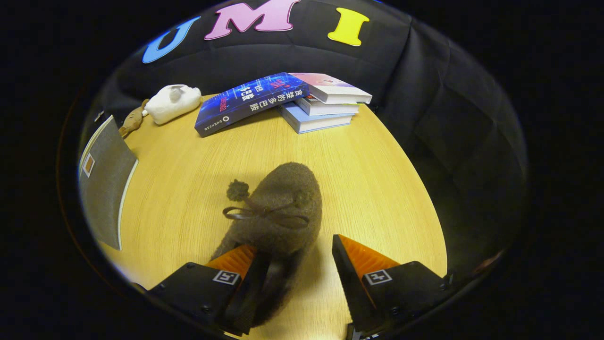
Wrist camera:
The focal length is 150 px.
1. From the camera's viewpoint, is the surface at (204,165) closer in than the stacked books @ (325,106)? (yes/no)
Yes.
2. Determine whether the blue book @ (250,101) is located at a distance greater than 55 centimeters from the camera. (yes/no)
No.
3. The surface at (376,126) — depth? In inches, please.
15.5 inches.
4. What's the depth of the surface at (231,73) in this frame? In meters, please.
0.456 meters.
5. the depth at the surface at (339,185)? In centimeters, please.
24.9 centimeters.
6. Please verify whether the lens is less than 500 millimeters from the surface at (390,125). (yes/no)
No.
